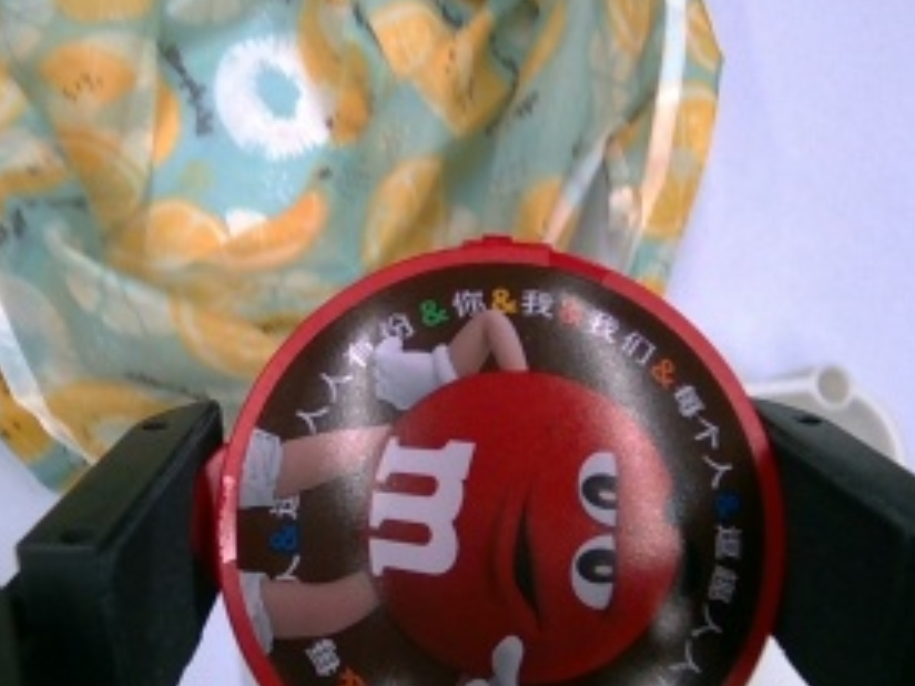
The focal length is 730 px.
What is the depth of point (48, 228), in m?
0.18
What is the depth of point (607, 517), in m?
0.08
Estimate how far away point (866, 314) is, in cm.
29.2
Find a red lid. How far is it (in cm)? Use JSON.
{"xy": [504, 534], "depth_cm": 8.1}
